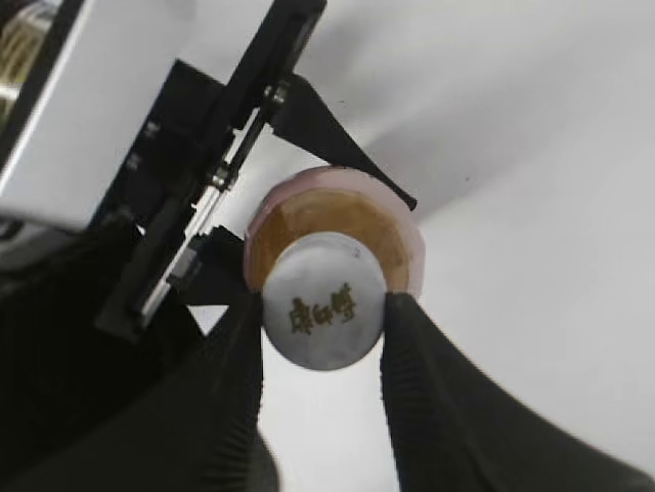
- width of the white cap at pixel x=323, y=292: 27 mm
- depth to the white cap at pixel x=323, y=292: 109 mm
